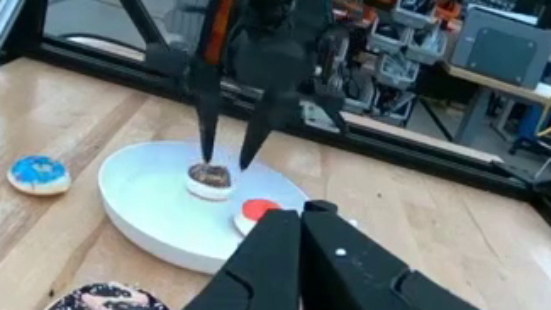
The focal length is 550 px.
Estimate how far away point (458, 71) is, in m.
2.104
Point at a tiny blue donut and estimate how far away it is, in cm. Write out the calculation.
Location: (39, 177)
Edge pixels: (9, 175), (68, 175)
Size in pixels = 68 - 9 = 59 px
True size ≈ 4.6 cm
Distance = focal length · true size / size in pixels = 550 · 4.6 / 59 = 42.9 cm
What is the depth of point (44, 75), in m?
0.679
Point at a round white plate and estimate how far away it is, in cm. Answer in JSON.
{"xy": [178, 226], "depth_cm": 43.5}
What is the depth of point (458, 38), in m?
2.131
